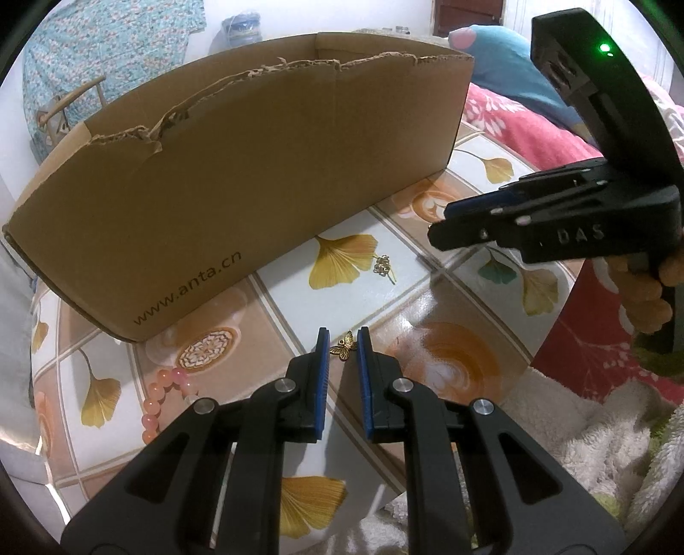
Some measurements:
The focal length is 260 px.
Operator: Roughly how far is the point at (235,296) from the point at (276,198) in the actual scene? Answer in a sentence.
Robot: It's about 6.3 cm.
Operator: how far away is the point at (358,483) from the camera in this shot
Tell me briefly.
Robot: About 8.8 cm.
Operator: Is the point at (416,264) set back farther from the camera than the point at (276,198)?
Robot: Yes
